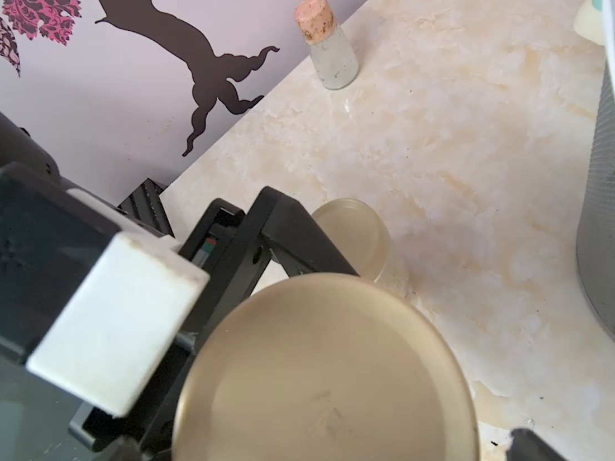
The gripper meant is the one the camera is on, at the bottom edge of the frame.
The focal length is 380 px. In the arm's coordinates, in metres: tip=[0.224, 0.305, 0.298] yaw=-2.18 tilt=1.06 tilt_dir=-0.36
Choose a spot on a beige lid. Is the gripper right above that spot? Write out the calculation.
Beige lid: at (328, 446)
Spot straight below the gripper: (333, 457)
Offset right in the picture ≈ -0.001 m
Offset up in the picture ≈ 0.003 m
Picture right, in the arm's axes = (cos(yaw), sin(yaw)) = (cos(-2.18), sin(-2.18)) = (-0.572, -0.820)
Picture up, in the arm's axes = (-sin(yaw), cos(yaw)) = (0.820, -0.572)
Move = offset right · picture right + offset up · picture up = -0.001 · (-0.572, -0.820) + 0.003 · (0.820, -0.572) = (0.003, -0.001) m
Goal = tip + move = (0.224, 0.305) + (0.003, -0.001) = (0.227, 0.304) m
Length of the move = √(0.003² + (-0.001)²) = 0.003 m
Lined up (within 0.02 m)? 0.003 < 0.02, so yes
